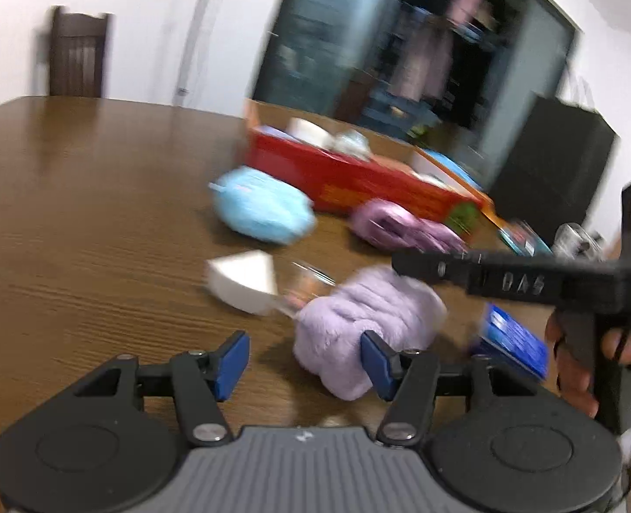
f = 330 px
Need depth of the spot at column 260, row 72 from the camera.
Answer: about 167.8 cm
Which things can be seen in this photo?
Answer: In view are a wooden table, a chair, an open red box, soft lilac, purple and light blue bundles, a white wedge-shaped piece, a small blue packet, a black bag, hanging clothes, part of a hand, and black gripper parts with blue pads.
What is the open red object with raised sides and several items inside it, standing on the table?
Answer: It is an open box.
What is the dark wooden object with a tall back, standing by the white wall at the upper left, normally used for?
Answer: It is a chair, normally used for sitting on.
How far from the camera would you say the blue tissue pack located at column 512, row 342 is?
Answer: about 21.7 cm
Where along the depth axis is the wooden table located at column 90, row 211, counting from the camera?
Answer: about 22.6 cm
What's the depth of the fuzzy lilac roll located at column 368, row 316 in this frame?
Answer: about 16.3 cm
